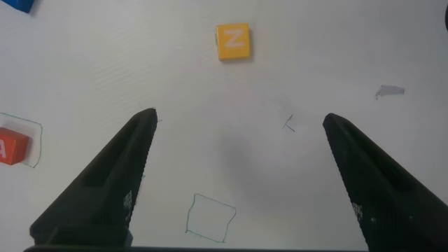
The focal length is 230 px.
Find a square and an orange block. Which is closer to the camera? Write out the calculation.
Square: at (212, 214), depth ≈ 25.5 cm
Orange block: at (12, 139), depth ≈ 22.4 cm
Depths: 22.4 < 25.5
Answer: orange block
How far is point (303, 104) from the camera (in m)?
0.233
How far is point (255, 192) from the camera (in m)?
0.250
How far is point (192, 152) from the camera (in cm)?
24.2
